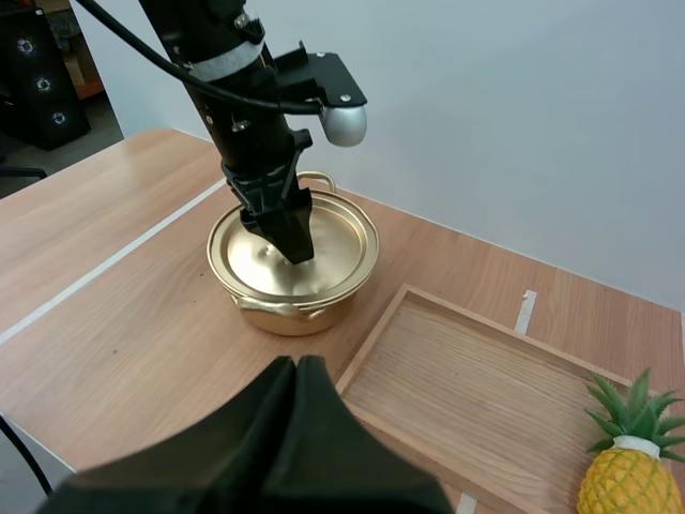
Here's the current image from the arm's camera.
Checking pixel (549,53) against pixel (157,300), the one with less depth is pixel (549,53).
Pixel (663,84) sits 35 centimeters from the camera.
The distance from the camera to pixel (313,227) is 43 centimeters.
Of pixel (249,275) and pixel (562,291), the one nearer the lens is pixel (249,275).
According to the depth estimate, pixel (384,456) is 6 centimeters from the camera.
